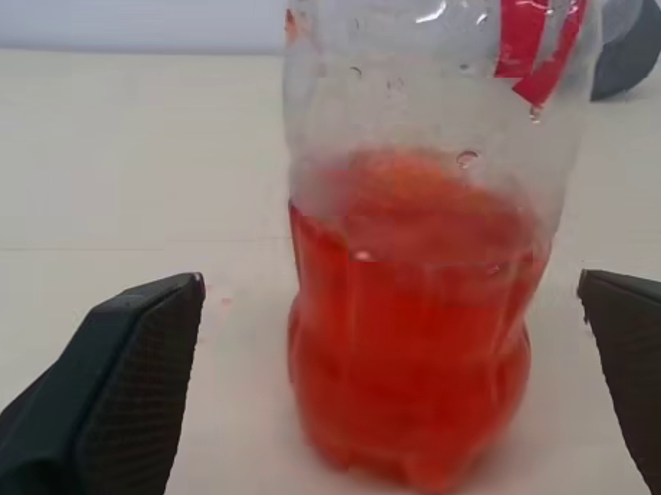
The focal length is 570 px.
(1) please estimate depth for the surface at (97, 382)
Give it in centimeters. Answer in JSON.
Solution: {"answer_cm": 6.4}
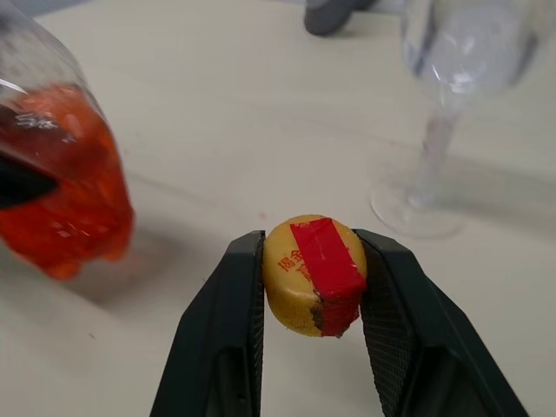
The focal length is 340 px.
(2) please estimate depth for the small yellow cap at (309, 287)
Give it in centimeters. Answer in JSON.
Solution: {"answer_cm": 7.6}
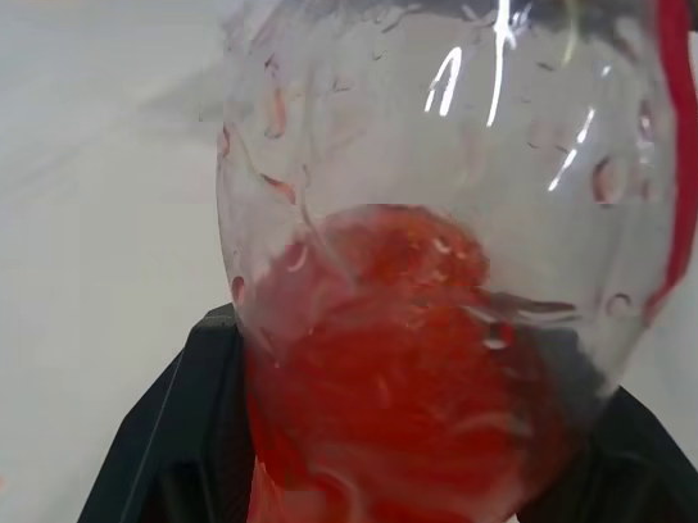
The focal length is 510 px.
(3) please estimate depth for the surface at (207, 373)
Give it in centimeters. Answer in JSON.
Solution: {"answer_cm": 6.7}
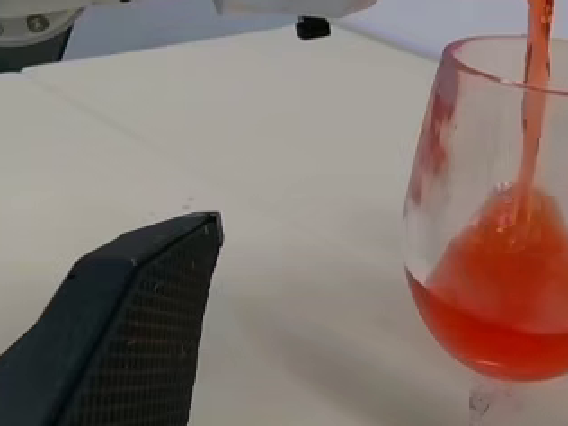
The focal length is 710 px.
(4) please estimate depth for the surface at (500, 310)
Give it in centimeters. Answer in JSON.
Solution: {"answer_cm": 16.9}
